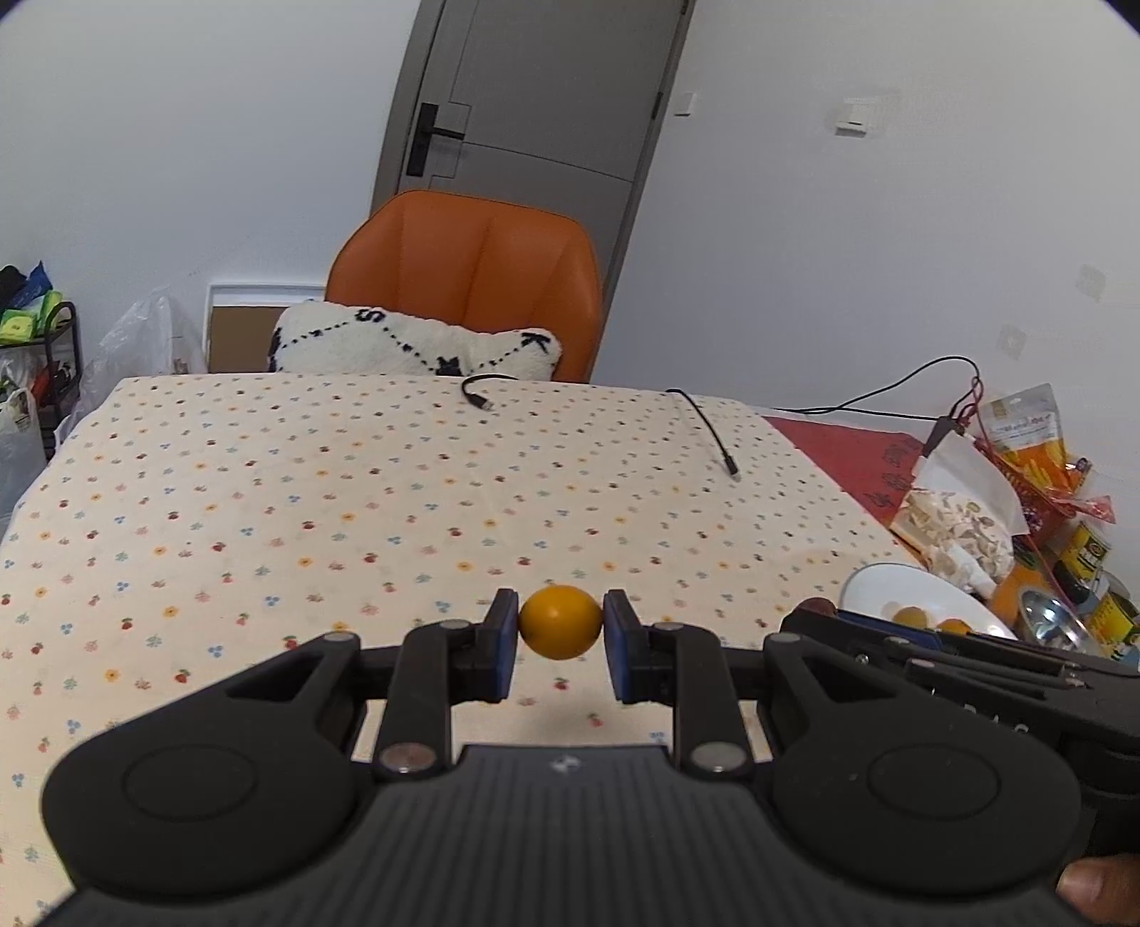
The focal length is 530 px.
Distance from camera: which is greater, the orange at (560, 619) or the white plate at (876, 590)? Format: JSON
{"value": "white plate"}

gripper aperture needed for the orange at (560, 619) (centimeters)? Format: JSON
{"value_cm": 2.2}

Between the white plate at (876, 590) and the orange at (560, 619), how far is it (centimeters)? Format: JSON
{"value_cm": 27.9}

